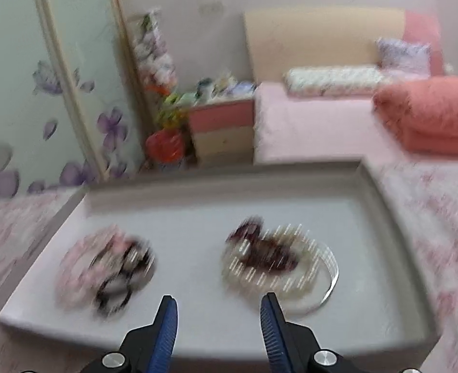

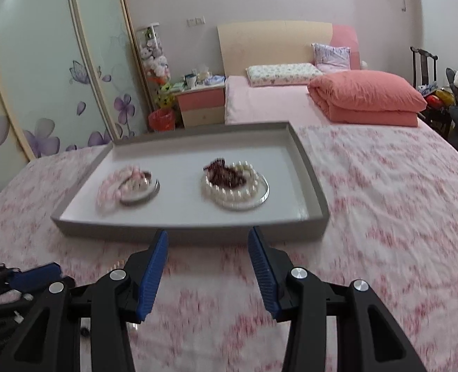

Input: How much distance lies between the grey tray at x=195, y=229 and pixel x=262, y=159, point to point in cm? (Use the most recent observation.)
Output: 16.8
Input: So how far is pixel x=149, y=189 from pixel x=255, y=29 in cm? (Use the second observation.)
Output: 211.7
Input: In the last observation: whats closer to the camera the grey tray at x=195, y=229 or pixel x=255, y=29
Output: grey tray at x=195, y=229
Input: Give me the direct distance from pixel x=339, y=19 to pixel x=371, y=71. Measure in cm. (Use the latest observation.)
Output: 118.8
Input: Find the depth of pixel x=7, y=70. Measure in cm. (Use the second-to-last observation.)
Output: 96.8
